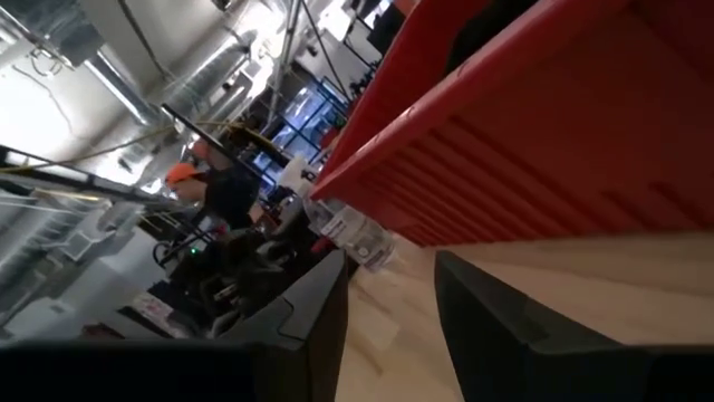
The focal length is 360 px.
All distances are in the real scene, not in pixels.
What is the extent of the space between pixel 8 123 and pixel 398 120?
12.077 feet

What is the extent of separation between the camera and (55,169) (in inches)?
94.11

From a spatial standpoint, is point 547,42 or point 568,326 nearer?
point 568,326

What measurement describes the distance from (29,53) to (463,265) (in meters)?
2.960

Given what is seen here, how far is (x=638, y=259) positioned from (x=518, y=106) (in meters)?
0.166

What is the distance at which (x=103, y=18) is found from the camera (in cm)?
277.1

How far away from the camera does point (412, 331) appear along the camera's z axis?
45.6cm

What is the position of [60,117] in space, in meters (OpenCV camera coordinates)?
(-2.663, -0.753, 3.191)

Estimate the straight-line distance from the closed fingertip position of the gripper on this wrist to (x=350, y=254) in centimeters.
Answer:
55.8

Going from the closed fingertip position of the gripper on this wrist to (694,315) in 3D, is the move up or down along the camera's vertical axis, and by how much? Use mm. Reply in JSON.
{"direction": "down", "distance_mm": 50}

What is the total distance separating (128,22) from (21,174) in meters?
1.628

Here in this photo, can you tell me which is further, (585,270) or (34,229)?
(34,229)

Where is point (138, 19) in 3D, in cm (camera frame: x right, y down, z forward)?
(-188.1, -155.9, 305.5)

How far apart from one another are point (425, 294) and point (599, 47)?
1.270ft

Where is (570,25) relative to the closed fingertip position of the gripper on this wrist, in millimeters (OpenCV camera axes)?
(73, -89, 33)

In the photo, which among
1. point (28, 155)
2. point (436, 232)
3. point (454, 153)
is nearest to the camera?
point (454, 153)

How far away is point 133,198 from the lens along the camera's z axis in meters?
3.788

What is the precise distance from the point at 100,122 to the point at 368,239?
13.280 ft

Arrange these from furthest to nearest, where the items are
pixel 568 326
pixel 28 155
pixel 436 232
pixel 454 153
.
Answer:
pixel 28 155 > pixel 436 232 > pixel 454 153 > pixel 568 326

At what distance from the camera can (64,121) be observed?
3.253 meters

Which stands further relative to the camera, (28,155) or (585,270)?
(28,155)

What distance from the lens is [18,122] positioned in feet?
9.208

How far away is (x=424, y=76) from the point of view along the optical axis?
68.3 cm

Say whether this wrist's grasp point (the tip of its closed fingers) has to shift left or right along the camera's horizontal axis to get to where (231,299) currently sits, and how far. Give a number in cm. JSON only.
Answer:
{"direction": "left", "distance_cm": 22.2}

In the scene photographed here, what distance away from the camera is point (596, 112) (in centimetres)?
19.2

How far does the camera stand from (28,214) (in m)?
3.523

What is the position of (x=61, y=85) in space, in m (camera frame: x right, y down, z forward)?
(-2.483, -0.975, 2.987)
